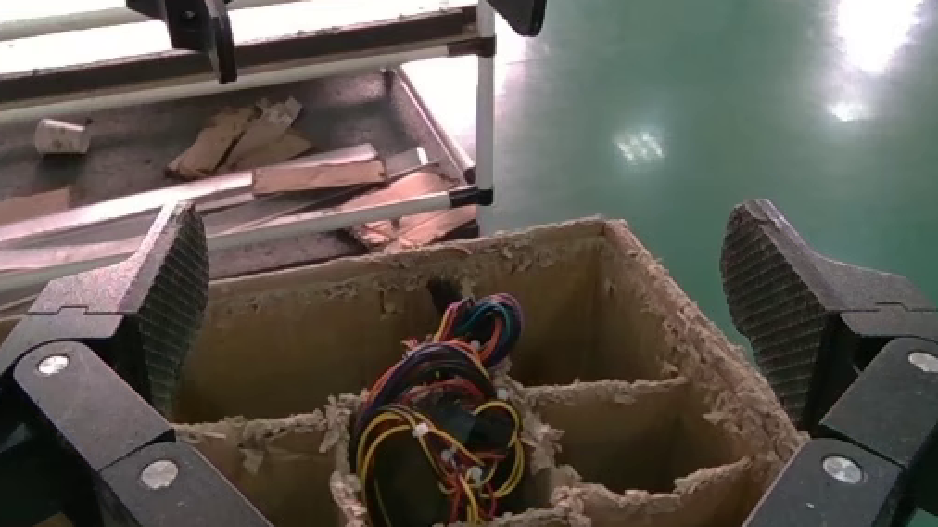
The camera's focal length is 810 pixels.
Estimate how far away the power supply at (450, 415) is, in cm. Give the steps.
True size ~ 8.4 cm
Opposite edges: (348, 422), (519, 411)
Apparent size = sqrt((519 - 348)**2 + (422 - 411)**2) = 171 px
Distance from the camera = focal length * true size / apparent size = 810 * 8.4 / 171 = 39.8 cm
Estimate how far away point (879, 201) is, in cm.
224.9
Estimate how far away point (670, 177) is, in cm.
236.4
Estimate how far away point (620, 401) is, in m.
0.409
